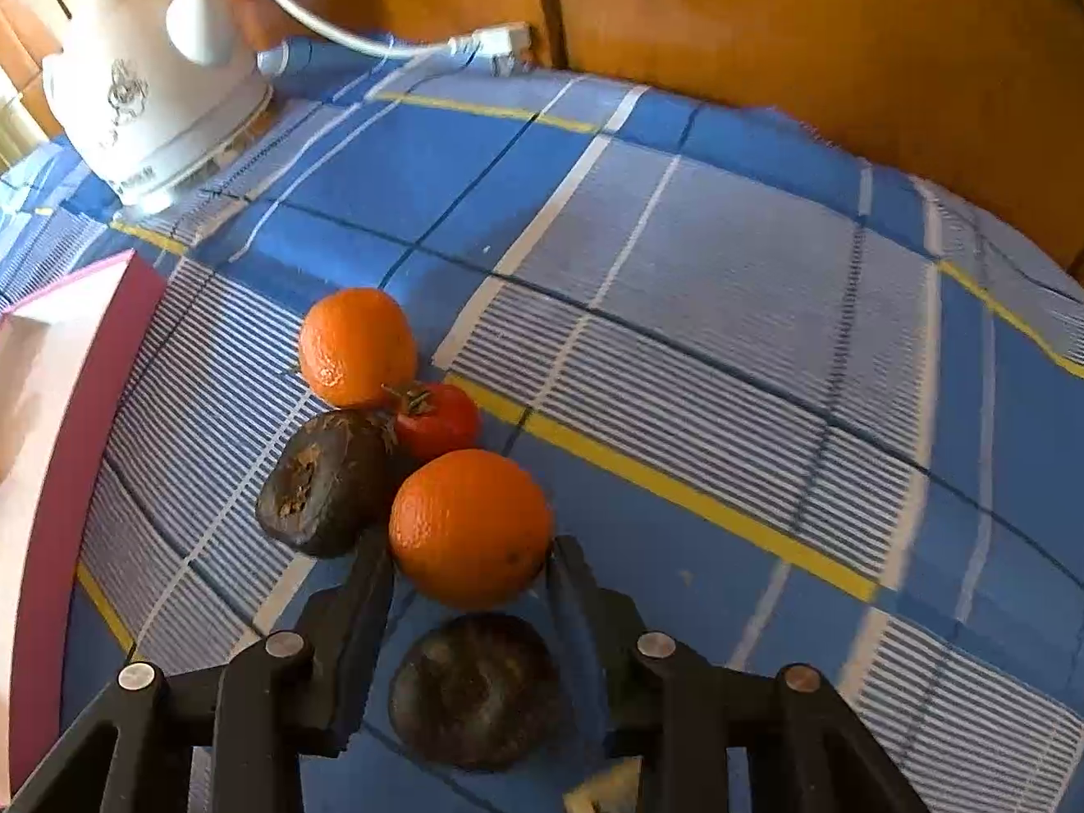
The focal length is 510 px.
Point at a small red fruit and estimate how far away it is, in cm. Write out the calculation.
Pixel: (436, 420)
Edges: (394, 422), (479, 420)
Apparent size = √((479 − 394)² + (422 − 420)²) = 85 px
Actual size ≈ 2.5 cm
Distance from the camera = focal length × actual size ÷ apparent size = 510 × 2.5 ÷ 85 = 15.0 cm
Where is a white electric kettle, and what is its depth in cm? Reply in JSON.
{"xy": [148, 98], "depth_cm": 22.0}
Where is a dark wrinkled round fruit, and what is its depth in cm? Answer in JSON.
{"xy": [477, 690], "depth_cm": 10.9}
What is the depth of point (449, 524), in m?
0.11
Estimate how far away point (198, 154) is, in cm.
27.1
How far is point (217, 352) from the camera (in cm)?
20.1
